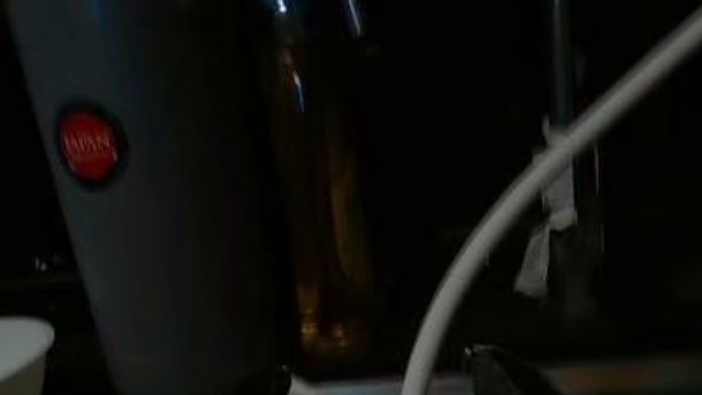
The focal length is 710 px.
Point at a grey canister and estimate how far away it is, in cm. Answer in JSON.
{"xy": [136, 71], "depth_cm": 37.8}
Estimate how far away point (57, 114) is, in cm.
39.0
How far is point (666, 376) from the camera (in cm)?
41.9
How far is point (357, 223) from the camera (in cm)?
46.6
